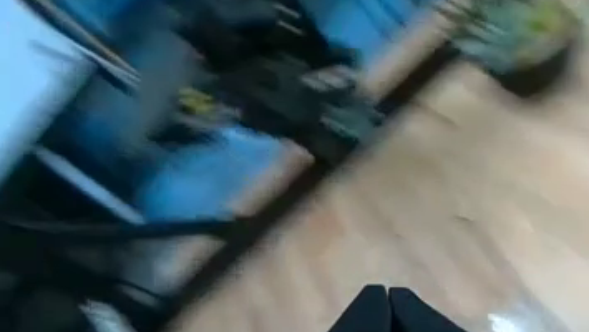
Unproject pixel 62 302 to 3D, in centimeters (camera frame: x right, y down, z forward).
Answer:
(-33.6, 20.0, 79.3)

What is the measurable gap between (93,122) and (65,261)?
3.021 m

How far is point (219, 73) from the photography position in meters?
0.533

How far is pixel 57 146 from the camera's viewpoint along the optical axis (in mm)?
3485

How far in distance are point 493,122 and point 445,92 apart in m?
0.118

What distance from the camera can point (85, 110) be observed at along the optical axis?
11.544ft

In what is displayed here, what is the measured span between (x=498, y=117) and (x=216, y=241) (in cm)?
44.5

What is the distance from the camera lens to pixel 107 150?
361.3cm

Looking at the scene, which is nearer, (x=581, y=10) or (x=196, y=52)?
(x=196, y=52)

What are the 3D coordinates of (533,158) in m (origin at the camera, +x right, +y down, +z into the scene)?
(0.236, -0.007, 0.514)

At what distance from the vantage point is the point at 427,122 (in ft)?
2.248

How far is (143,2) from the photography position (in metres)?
3.360

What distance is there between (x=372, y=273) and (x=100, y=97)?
10.758ft

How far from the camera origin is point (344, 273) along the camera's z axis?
1.956 ft

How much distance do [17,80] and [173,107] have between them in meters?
3.073

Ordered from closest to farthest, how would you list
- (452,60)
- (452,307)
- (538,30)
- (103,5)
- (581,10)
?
1. (452,307)
2. (538,30)
3. (581,10)
4. (452,60)
5. (103,5)

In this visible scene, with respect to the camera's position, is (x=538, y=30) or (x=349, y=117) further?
(x=349, y=117)

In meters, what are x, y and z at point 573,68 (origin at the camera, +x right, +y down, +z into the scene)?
(0.296, -0.103, 0.556)

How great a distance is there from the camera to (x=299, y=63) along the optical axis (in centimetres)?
52.6

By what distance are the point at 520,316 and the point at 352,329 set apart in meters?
0.381

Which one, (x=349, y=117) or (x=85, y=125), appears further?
(x=85, y=125)

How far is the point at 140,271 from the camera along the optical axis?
880 mm

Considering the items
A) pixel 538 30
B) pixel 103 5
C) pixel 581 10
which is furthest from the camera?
pixel 103 5
